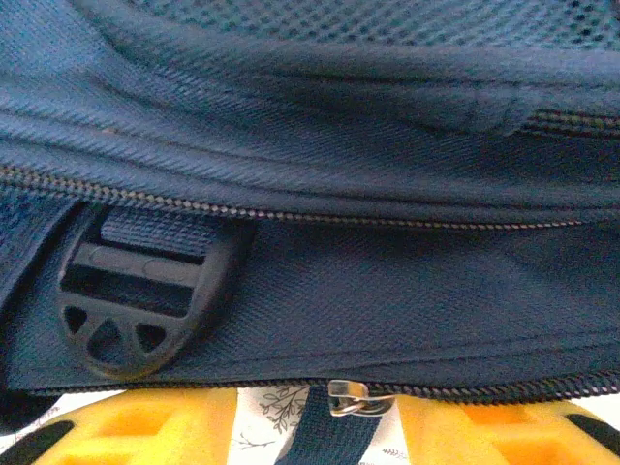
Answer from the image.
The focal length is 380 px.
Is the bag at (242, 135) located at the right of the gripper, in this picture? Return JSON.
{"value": false}
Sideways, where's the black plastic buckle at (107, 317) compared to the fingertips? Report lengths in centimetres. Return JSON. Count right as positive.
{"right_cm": -3.9}
